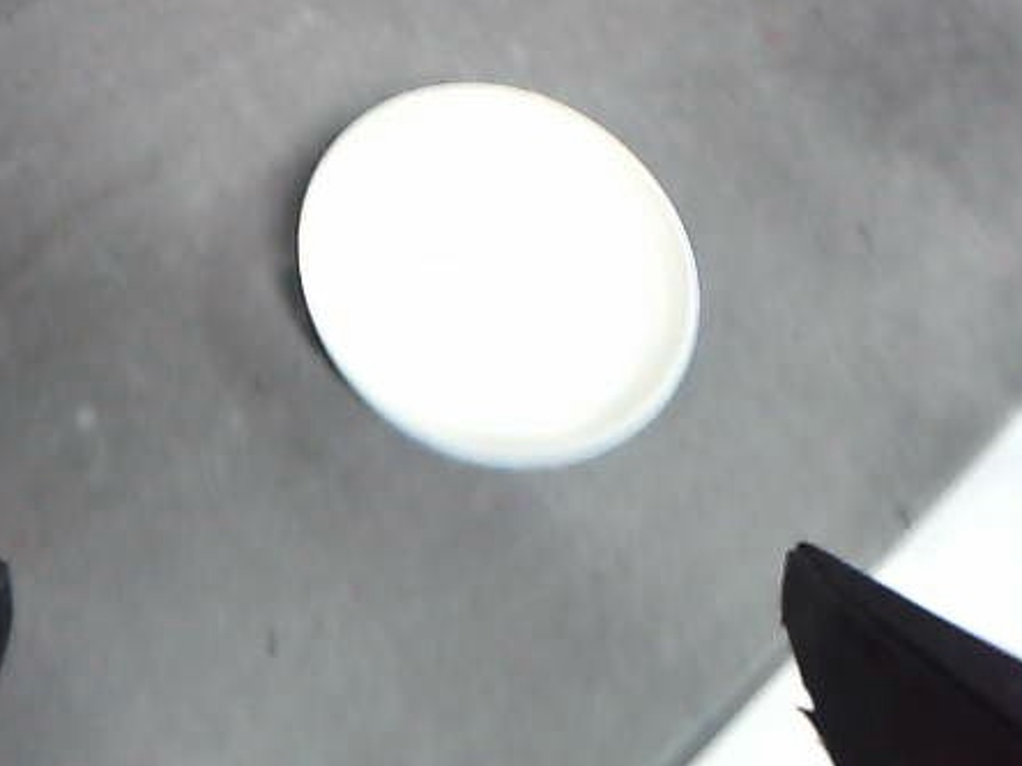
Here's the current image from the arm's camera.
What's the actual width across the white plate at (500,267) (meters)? 0.202 meters.
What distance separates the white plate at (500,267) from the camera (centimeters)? 52.9 centimeters.
